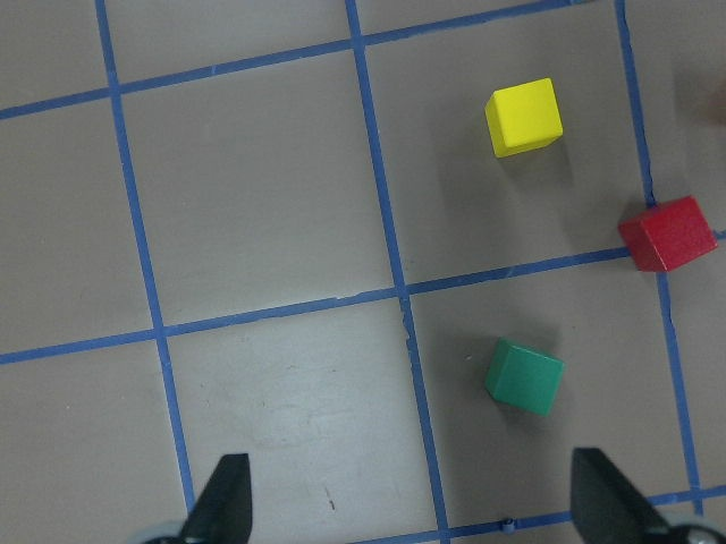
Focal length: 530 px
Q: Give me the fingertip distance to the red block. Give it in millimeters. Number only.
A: 375
